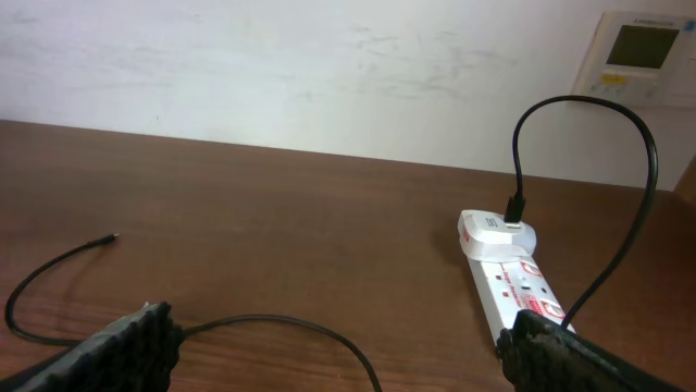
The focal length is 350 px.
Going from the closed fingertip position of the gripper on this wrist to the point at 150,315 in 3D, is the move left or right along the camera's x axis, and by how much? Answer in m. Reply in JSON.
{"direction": "left", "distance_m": 0.046}

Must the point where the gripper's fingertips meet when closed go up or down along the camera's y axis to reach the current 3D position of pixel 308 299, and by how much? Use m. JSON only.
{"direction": "down", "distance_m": 0.062}

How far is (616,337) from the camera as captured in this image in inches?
12.56

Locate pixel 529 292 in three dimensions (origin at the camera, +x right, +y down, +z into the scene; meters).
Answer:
(0.169, 0.089, 0.322)

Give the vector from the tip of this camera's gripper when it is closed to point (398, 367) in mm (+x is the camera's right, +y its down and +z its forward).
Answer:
(42, 99, 179)

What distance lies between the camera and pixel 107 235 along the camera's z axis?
0.383m

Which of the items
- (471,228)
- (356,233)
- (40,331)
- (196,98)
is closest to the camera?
(40,331)

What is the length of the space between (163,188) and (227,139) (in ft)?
0.595

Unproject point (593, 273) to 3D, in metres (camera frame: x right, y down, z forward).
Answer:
(0.281, 0.089, 0.396)

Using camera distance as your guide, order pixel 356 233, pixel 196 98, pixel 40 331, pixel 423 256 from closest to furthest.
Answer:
pixel 40 331
pixel 423 256
pixel 356 233
pixel 196 98

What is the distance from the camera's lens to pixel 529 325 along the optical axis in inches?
3.37

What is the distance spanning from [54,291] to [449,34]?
569 millimetres

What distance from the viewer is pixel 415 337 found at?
0.301 metres

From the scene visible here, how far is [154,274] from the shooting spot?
0.338 meters

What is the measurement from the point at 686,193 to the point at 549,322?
29.04 inches

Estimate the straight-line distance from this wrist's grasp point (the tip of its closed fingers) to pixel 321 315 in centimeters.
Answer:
23.0

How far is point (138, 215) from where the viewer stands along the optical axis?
1.378 ft

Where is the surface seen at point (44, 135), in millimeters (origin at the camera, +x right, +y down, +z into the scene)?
(-513, -101, 596)

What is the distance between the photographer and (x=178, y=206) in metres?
0.444

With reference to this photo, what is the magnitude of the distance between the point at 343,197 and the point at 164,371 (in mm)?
413

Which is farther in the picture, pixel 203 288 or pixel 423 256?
pixel 423 256

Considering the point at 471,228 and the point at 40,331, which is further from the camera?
the point at 471,228

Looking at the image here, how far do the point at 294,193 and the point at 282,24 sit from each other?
10.25 inches

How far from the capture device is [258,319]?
0.993ft

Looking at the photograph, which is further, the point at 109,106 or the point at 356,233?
the point at 109,106

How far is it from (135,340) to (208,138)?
604 mm

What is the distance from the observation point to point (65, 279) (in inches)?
12.71
